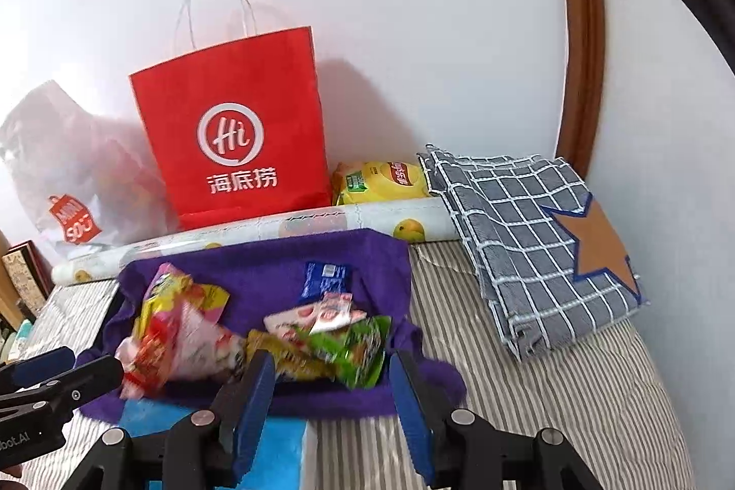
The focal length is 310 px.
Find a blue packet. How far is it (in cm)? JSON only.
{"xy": [324, 277], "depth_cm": 34.1}
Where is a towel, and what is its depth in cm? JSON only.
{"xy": [556, 277], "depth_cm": 29.4}
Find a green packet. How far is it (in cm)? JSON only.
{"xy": [352, 348], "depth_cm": 23.2}
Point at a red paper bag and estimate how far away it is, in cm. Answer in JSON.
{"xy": [231, 116], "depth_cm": 32.1}
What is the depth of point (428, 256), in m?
0.385
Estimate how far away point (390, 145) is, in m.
0.480
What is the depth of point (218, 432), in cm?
7.3
